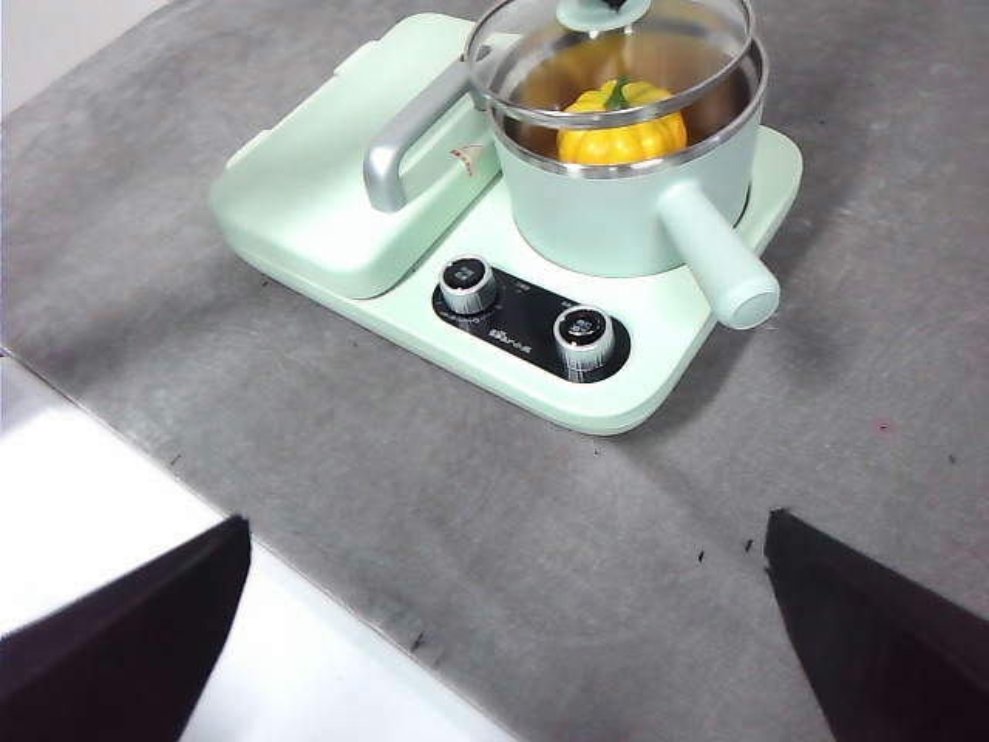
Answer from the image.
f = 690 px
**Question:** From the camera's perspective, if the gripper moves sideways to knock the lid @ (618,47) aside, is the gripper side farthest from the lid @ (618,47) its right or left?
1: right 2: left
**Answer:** 2: left

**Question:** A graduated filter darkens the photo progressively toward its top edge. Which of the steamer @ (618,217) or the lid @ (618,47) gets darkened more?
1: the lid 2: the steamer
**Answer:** 1: the lid

